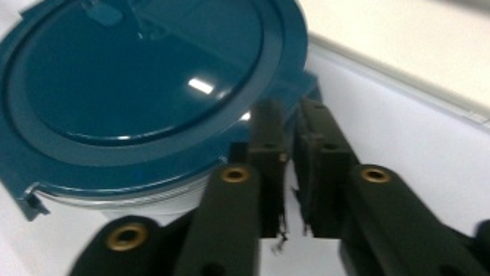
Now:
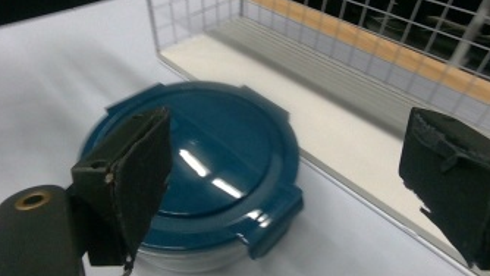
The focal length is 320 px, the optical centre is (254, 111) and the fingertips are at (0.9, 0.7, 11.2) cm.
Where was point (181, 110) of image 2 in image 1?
out of view
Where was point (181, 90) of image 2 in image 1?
out of view
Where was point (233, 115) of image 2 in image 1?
out of view
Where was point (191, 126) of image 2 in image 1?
[141, 18]
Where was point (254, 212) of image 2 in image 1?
[247, 116]
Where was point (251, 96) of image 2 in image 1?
out of view
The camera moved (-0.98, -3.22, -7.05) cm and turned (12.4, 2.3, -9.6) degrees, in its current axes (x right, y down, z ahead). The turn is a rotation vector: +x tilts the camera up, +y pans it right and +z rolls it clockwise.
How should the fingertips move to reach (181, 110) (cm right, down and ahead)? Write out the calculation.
Match in image 1: out of view, so can't triangulate
Depth by eye ~ 24.3 cm
Right of the camera = (x - centre x) * depth / focal length = (181 - 254) * 24.3 / 320 = -5.5 cm
Down from the camera = (y - centre y) * depth / focal length = (110 - 111) * 24.3 / 320 = -0.1 cm
From the fingertips = (right, down, depth) - fingertips = (-5.5, -0.1, 24.3) - (0.9, 0.7, 11.2) = (-6.4, -0.8, 13.1) cm
Would the fingertips close on that exact spot? no
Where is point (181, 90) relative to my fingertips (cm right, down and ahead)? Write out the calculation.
Match in image 1: out of view, so can't triangulate
Depth by eye ~ 25.9 cm
Right of the camera = (x - centre x) * depth / focal length = (181 - 254) * 25.9 / 320 = -5.9 cm
Down from the camera = (y - centre y) * depth / focal length = (90 - 111) * 25.9 / 320 = -1.7 cm
From the fingertips = (right, down, depth) - fingertips = (-5.9, -1.7, 25.9) - (0.9, 0.7, 11.2) = (-6.8, -2.4, 14.7) cm
Would the fingertips close on that exact spot? no
